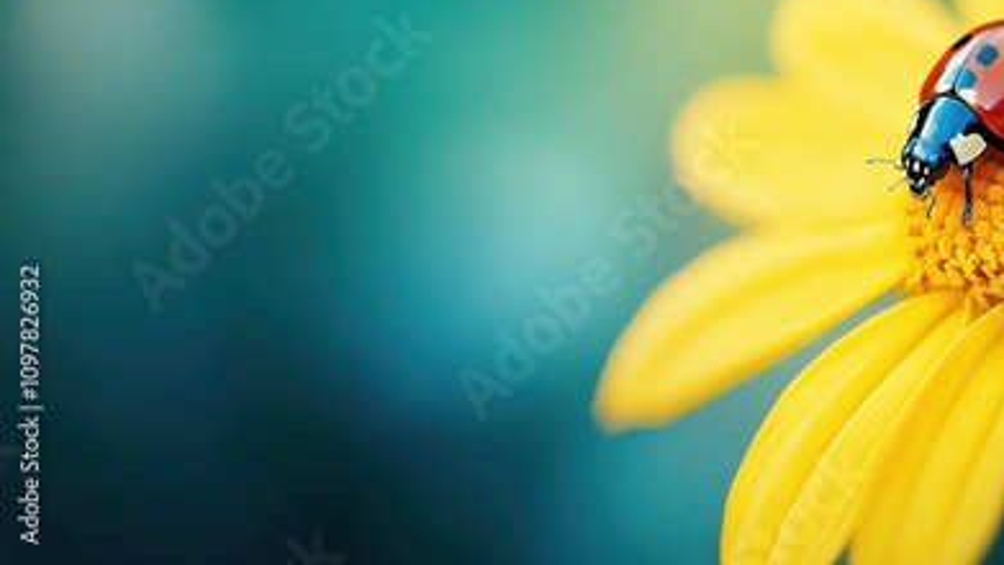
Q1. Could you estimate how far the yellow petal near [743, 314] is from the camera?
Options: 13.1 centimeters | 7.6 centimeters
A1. 7.6 centimeters

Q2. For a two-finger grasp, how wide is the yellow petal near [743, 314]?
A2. 0.4 centimeters

